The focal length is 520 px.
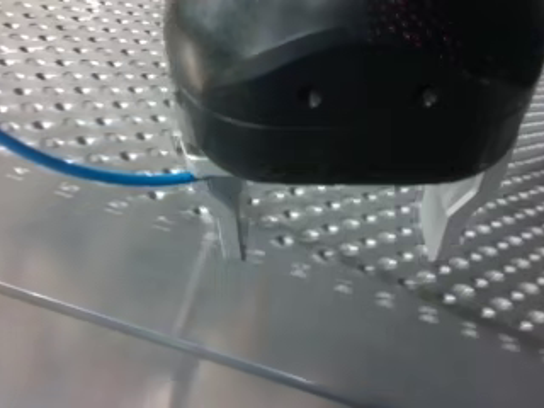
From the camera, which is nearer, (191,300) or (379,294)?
(191,300)

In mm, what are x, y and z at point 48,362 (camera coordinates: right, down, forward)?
(-65, 46, 154)

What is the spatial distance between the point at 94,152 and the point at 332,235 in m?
0.115

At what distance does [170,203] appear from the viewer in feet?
0.740

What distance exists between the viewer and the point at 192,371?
16.6cm

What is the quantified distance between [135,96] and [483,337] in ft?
0.697

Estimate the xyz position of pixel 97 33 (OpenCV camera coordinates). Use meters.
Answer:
(-0.107, -0.105, 0.328)

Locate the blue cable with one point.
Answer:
(41, 162)

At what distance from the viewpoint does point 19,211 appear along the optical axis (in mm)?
195

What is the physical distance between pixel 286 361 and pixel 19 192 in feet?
0.392

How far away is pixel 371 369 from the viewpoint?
0.620 feet

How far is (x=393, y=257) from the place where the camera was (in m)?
0.246

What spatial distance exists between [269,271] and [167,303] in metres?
0.046

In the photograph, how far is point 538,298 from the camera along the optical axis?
25.8 centimetres

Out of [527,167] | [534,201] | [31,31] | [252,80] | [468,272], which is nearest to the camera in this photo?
[252,80]

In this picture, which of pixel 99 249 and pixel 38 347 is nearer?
pixel 38 347

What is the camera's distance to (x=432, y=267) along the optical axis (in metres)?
0.249

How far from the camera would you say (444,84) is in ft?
0.249
